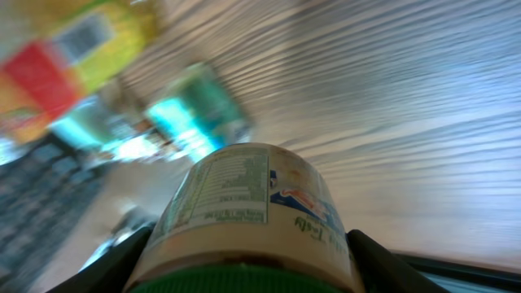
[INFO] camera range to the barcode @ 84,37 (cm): 13.8
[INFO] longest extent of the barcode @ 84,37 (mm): 29
